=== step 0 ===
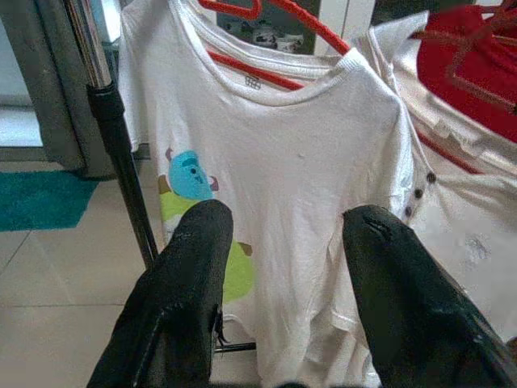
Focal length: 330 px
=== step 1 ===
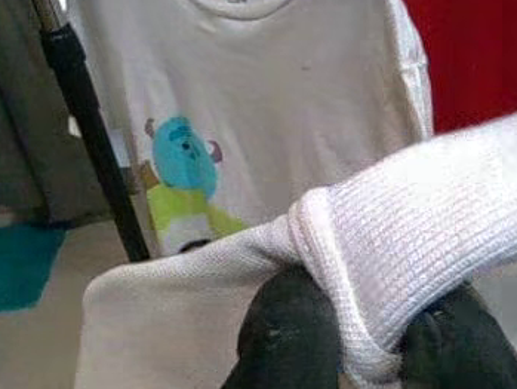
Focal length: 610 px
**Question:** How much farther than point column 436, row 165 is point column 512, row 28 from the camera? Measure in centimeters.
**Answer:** 45

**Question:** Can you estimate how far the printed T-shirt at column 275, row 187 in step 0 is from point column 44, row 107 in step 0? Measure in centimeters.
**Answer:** 103

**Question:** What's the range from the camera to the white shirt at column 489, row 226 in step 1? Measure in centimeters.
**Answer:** 8

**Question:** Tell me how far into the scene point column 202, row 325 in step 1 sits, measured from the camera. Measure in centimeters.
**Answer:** 13

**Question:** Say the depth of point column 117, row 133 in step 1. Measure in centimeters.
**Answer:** 64

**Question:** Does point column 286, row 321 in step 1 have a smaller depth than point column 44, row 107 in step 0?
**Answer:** Yes.

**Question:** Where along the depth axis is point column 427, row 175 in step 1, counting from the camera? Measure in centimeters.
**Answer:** 8

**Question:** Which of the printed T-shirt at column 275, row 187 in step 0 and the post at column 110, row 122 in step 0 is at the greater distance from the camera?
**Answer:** printed T-shirt

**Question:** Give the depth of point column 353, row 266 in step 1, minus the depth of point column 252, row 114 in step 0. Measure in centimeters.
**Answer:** -23

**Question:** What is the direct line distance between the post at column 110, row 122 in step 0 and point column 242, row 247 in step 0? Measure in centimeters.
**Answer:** 25

